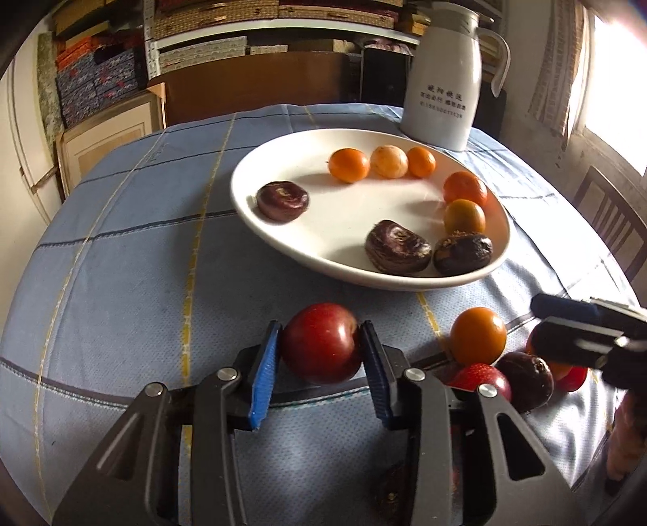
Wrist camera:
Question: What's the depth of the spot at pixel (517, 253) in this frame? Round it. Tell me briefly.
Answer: Close to 20cm.

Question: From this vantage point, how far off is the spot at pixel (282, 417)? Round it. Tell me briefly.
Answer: The camera is 11cm from the spot at pixel (282, 417).

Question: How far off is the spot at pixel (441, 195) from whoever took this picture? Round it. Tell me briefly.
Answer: Somewhere near 24cm.

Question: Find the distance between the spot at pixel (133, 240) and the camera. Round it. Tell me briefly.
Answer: Its depth is about 19cm.

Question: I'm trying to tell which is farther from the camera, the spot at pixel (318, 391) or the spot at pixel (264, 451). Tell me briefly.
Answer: The farther one is the spot at pixel (318, 391).

